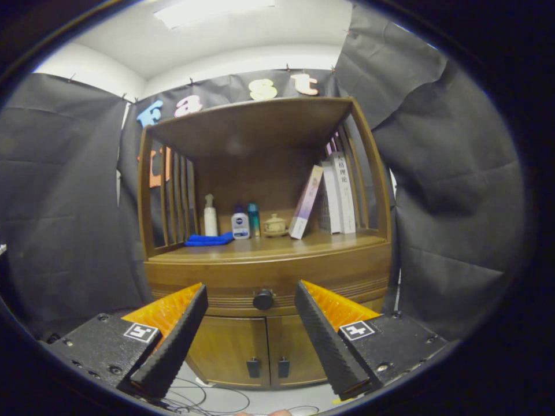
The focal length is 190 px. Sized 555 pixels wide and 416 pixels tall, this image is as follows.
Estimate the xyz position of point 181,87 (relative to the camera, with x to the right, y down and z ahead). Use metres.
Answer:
(-0.766, -1.205, 1.093)

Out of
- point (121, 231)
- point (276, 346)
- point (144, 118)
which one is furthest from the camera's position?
point (144, 118)

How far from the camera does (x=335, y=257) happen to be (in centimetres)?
32.9

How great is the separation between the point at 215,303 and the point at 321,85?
5.200 ft

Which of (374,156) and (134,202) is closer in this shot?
(374,156)

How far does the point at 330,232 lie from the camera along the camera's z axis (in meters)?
0.53

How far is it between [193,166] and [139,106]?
124.9cm

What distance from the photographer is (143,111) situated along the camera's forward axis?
1.03 m

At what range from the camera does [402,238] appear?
34.52 inches

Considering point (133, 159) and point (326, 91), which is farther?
point (326, 91)

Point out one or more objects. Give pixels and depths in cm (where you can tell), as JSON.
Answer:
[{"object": "small beige lidded pot", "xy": [274, 225], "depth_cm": 60.3}, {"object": "white pump bottle", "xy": [210, 215], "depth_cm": 64.2}, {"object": "curved brown wooden drawer", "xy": [269, 282], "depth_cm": 32.5}, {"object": "white-and-blue bottle", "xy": [240, 223], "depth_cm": 64.1}, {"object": "folded blue cloth", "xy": [208, 240], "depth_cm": 53.3}, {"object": "small dark handle", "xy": [253, 367]}]

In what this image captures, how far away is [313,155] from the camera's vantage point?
70.8cm

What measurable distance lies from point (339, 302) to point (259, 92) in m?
1.43

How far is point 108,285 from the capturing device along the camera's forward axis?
649 millimetres

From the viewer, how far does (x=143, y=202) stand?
0.35m

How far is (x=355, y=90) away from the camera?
3.046 feet

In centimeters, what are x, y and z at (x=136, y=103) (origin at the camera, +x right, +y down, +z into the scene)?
(-121.0, -110.8, 102.3)

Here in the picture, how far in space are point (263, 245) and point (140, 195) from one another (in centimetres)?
33.6
